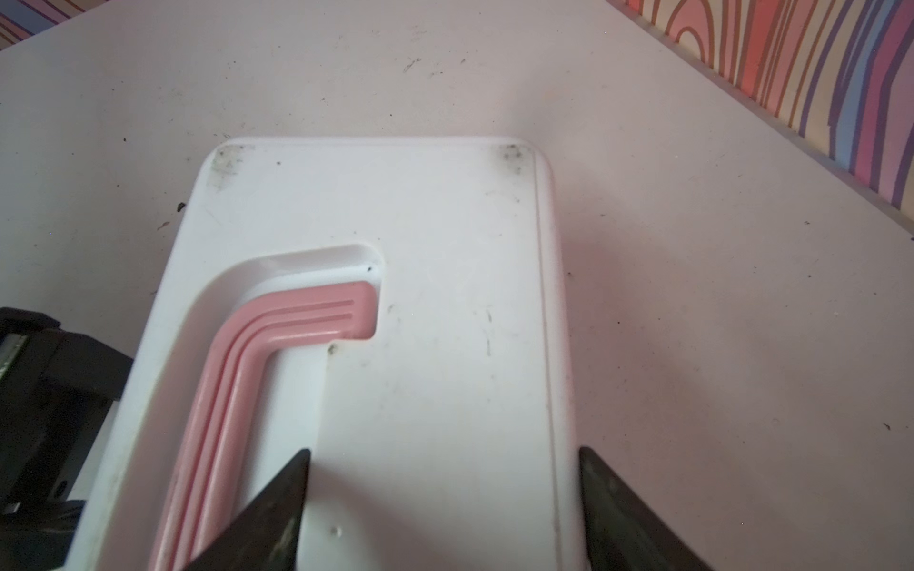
You're looking through the wrist camera. How would you move to aim straight at the pink handle at (237, 376) (cm)? Tell me briefly. About 5.9 cm left and 2.2 cm up.
From where this photo was taken, how far away is the pink handle at (237, 376) (cm)? Tell me briefly. The pink handle at (237, 376) sits about 9.5 cm away.
